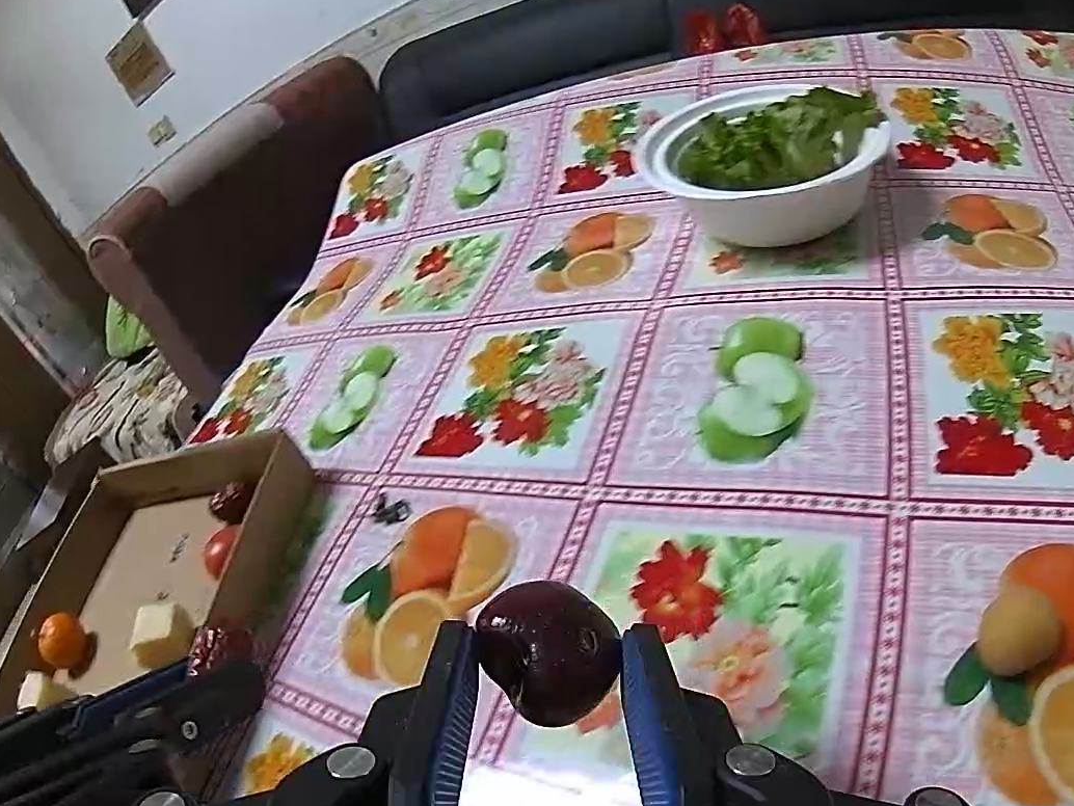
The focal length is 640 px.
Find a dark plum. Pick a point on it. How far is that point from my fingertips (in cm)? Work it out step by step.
Where the fingertips would meet: pixel (550, 652), depth ≈ 12.9 cm
Dark plum: pixel (549, 666), depth ≈ 11.3 cm
Forward = object depth − fingertip depth = 11.3 − 12.9 = -1.6 cm
Right of the fingertips ≈ 0.0 cm
Down from the fingertips ≈ -0.2 cm
Distance = √(forward² + right² + down²) = √((-1.6)² + 0.0² + (-0.2)²) = 1.6 cm
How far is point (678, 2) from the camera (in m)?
1.065
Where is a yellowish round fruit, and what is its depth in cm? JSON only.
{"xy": [1019, 632], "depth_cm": 13.8}
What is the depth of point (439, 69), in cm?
136.4
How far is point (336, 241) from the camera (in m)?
0.551
